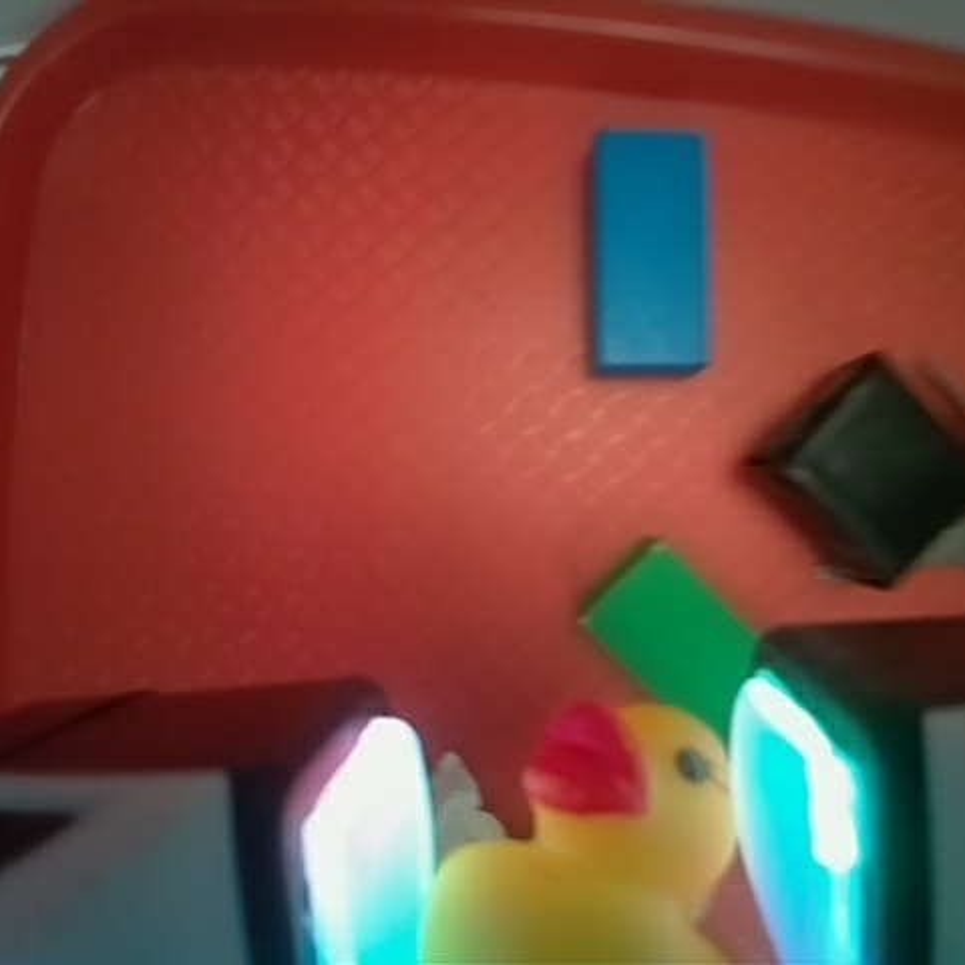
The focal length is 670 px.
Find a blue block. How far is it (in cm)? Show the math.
Location: (652, 171)
Endpoints: (651, 131), (651, 374)
Size in pixels = 374 − 131 = 243 px
Physical size ≈ 6.4 cm
Distance from the camera = focal length × physical size ÷ size in pixels = 670 × 6.4 ÷ 243 = 17.6 cm
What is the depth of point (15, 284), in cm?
16.8
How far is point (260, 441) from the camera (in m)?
0.175
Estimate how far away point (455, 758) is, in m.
0.177
